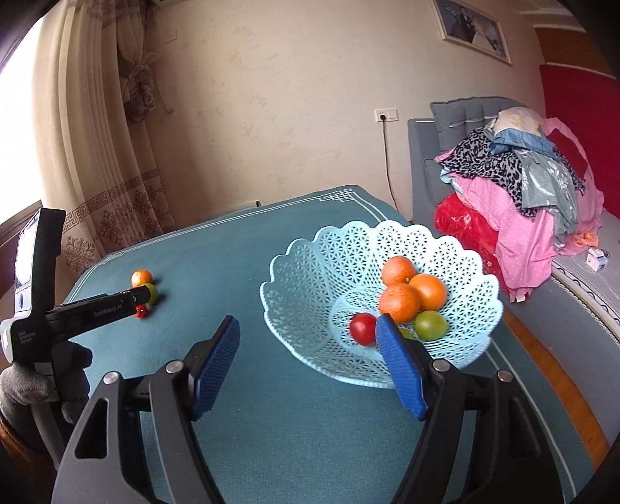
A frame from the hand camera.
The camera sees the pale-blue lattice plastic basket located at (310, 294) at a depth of 245 millimetres.
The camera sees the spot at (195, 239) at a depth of 489 millimetres.
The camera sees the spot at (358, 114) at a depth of 1326 millimetres.
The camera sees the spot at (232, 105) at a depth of 1170 millimetres.
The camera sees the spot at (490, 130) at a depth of 932 millimetres.
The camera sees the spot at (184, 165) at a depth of 1276 millimetres.
